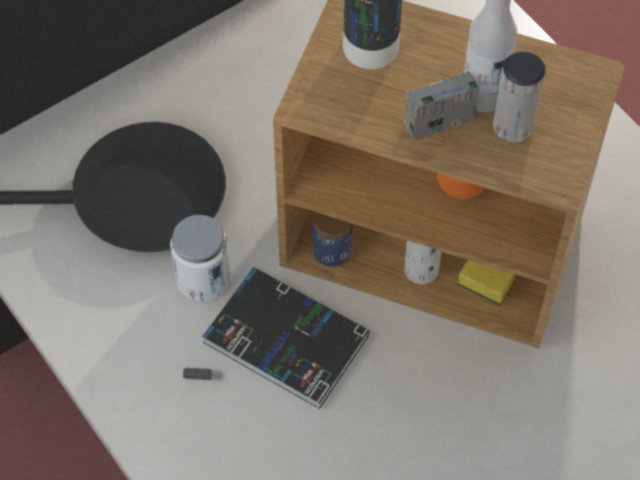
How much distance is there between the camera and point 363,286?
2.337 metres

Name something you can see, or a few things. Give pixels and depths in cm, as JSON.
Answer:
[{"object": "can", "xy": [518, 96], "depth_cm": 191.4}, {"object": "box", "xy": [441, 105], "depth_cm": 196.3}]

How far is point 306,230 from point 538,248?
15.98 inches

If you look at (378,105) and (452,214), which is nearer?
(378,105)

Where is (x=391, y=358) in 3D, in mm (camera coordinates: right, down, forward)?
(107, 177, 2288)

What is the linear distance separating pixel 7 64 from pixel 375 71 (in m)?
0.639

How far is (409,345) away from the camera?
7.544 feet

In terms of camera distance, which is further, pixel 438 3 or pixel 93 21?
pixel 438 3

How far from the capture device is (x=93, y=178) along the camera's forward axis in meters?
2.433

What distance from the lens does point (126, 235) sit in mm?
2392

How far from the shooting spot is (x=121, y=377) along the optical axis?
2.273 m

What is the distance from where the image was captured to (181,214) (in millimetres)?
2411

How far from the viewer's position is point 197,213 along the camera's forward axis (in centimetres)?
241.2

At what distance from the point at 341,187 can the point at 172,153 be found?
38.6cm

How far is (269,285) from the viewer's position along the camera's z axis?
2.328 m

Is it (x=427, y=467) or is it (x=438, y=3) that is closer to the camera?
(x=427, y=467)

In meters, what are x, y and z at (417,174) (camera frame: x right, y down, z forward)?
(0.141, -0.094, 2.211)

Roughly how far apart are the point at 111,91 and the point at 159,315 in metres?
0.430
